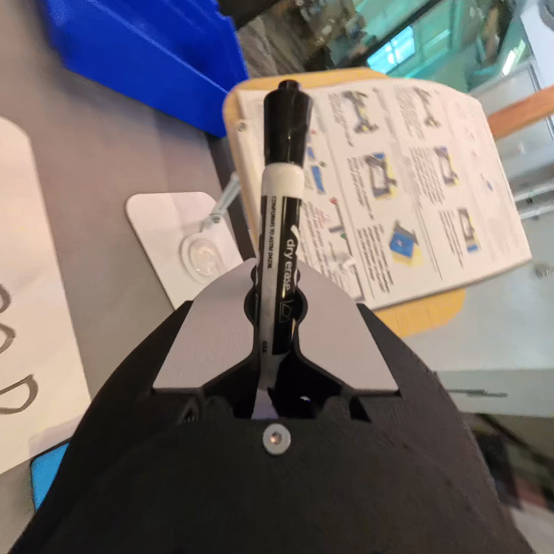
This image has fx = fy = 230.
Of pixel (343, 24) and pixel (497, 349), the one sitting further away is pixel (343, 24).
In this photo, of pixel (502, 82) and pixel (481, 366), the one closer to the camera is pixel (502, 82).
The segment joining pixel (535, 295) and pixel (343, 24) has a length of 5.85 metres.
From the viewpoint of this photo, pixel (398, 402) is 0.06 metres away.
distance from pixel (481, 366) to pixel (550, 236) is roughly 2.10 metres
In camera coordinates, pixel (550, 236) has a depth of 3.10 metres.
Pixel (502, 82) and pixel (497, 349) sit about 3.61 metres from each other.
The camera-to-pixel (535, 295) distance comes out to 3.24 metres.
